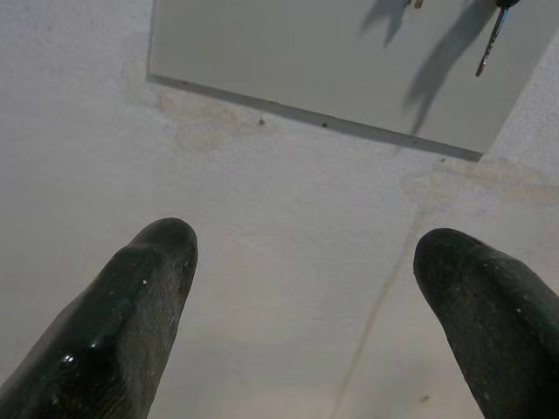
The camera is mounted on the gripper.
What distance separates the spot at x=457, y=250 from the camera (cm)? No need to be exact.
The distance from the camera to the spot at x=457, y=250 is 9 cm.
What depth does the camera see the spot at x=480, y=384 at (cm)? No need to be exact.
The spot at x=480, y=384 appears at a camera distance of 7 cm.
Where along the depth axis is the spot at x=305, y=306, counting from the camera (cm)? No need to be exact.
Relative to the camera, the spot at x=305, y=306 sits at a depth of 40 cm.
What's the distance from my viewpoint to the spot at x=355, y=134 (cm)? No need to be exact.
The spot at x=355, y=134 is at a depth of 31 cm.
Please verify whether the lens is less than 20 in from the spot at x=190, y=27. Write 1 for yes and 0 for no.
1
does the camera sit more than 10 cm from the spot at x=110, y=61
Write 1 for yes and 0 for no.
1
